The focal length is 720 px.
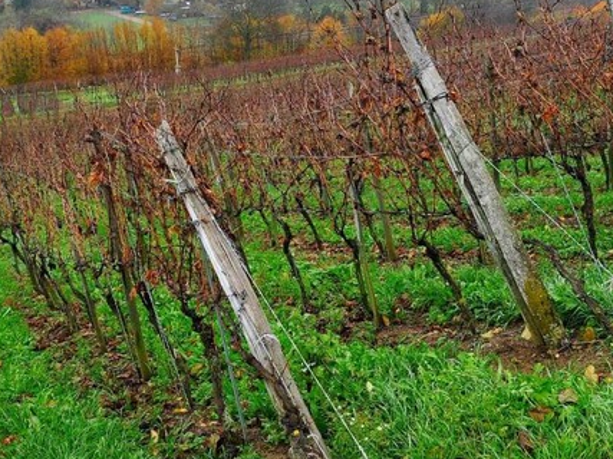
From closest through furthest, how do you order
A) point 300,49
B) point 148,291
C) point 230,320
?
point 148,291 < point 230,320 < point 300,49

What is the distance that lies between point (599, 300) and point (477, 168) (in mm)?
1532

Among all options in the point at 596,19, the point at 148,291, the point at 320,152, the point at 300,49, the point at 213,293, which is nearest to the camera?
the point at 213,293

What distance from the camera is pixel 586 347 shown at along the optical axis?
16.8 feet

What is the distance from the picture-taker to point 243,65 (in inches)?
1980

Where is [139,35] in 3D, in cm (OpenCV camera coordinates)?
(-1435, -1681, 6223)

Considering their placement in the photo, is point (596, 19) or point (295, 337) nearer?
point (295, 337)

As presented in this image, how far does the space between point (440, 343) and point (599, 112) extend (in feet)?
25.8

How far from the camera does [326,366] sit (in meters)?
5.63

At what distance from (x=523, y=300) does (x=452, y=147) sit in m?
1.23

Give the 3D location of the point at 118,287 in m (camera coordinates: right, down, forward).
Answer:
(-2.91, 0.90, 11.30)

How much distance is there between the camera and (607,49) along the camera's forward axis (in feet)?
40.3

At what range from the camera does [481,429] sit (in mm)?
3961

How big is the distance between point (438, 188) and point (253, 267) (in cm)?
432

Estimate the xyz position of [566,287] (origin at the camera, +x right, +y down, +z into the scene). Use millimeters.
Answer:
(2101, 470, 5733)

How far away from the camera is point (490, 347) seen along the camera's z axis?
560 centimetres

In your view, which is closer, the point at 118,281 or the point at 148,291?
the point at 148,291

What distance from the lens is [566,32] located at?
38.4ft

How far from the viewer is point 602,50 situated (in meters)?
12.0

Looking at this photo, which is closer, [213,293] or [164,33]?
[213,293]

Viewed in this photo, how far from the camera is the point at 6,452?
207 inches

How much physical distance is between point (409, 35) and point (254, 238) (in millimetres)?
8617

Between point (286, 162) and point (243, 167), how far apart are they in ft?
6.81
